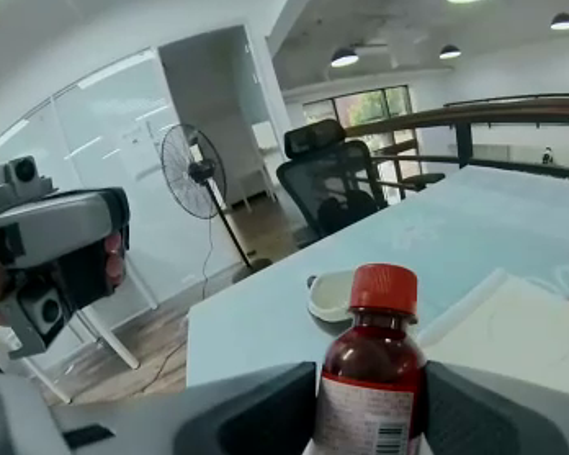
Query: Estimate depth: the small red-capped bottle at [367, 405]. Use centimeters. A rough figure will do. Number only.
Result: 7
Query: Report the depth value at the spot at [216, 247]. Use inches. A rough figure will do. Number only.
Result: 110
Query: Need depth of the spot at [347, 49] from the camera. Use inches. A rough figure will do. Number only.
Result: 161
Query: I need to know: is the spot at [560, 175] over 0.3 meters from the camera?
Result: Yes.
